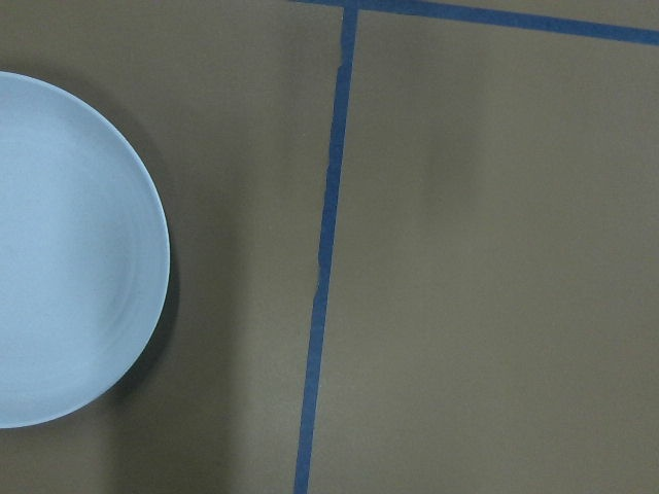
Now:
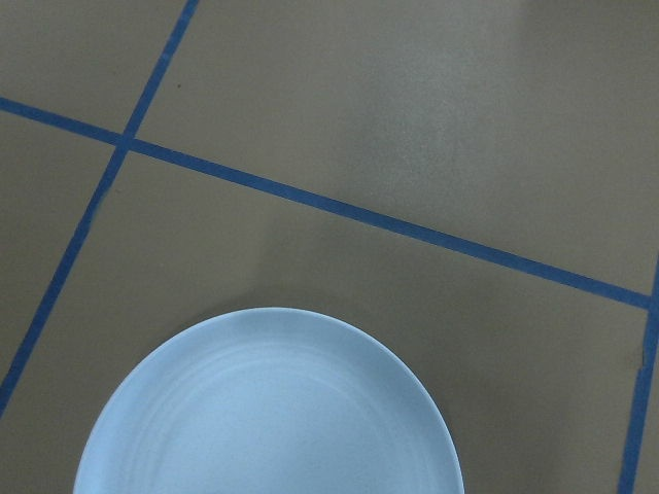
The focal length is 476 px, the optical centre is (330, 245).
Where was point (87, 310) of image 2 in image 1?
out of view
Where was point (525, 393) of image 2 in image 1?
[233, 114]
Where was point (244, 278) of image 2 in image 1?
out of view
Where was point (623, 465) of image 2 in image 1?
[330, 160]
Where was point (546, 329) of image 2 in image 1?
[245, 48]
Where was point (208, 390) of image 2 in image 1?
out of view
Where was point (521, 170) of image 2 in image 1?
out of view
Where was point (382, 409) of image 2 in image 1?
[95, 155]
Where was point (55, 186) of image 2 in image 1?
out of view
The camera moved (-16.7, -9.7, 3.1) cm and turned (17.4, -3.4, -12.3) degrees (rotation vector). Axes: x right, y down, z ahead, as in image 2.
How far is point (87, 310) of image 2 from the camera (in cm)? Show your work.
In image 1: out of view, so can't triangulate
Depth by eye ≈ 33.3 cm
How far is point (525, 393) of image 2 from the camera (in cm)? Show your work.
In image 1: (233, 114)
Lens distortion: small
Corrected for the turn = (233, 114) rotated by (-17.4, 3.4, 12.3) degrees = (279, 248)
Parallax in x = 279 - 525 = -246 px
Pixels from centre = 279 - 330 = -51 px
Depth = (focal length × move right - pixels from centre × move ahead) / parallax = (476 × (-16.7) - (-51) × 3.1) / (-246) = (-7949.2 - (-158.1)) / (-246) = -7791.1 / (-246) = 31.7 cm
